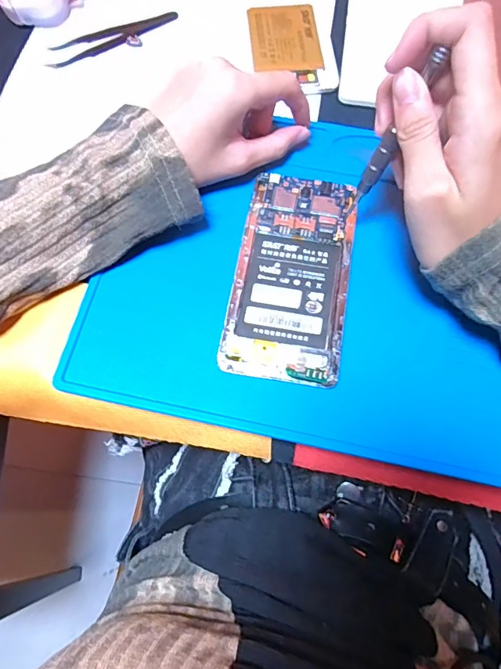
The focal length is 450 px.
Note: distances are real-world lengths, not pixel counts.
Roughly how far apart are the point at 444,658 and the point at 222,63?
0.37 m

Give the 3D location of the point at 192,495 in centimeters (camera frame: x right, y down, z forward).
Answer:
(-4.6, 12.8, 35.6)

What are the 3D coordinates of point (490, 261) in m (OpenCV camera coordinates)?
(0.115, -0.035, 0.213)

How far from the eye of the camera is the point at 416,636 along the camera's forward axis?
0.885ft

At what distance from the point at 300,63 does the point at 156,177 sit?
172 millimetres

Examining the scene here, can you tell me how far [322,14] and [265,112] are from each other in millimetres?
144

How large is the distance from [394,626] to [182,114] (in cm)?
33.2

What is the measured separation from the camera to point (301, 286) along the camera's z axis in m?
0.28

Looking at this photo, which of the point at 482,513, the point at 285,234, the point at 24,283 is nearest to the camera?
the point at 24,283

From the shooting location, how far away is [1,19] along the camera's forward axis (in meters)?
0.37

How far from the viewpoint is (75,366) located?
0.870 feet

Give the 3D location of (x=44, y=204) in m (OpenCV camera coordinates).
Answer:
(-0.118, -0.074, 0.254)

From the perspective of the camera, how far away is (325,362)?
258 mm

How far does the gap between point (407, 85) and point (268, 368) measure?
6.22 inches

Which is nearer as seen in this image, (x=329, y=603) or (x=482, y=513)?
(x=329, y=603)

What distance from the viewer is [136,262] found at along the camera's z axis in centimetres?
28.8

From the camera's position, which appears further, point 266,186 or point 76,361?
point 266,186

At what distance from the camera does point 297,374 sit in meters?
0.26

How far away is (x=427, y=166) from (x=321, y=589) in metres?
0.24

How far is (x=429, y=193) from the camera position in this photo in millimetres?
205

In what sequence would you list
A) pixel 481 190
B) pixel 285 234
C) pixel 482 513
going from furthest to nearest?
pixel 482 513
pixel 285 234
pixel 481 190

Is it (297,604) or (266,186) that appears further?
(266,186)

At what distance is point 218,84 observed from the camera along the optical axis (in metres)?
0.25
